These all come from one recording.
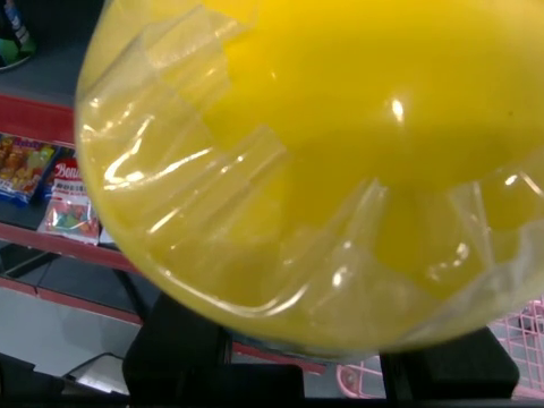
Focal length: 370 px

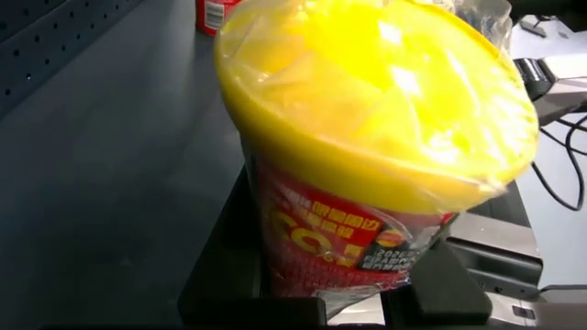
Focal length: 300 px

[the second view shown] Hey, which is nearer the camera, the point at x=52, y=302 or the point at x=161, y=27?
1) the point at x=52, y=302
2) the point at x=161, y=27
1
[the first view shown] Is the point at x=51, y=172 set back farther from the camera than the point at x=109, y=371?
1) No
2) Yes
1
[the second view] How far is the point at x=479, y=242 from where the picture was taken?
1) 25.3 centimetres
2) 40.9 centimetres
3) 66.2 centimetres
2
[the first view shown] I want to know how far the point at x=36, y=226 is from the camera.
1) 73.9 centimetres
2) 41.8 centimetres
1
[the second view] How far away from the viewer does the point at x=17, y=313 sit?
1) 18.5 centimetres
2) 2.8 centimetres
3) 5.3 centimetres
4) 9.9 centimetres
1
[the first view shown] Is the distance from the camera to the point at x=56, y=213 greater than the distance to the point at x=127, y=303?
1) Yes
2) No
2
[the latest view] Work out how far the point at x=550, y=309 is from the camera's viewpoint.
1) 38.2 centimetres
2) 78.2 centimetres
1
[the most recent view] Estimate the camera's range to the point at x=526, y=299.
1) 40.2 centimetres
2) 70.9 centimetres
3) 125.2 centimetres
1
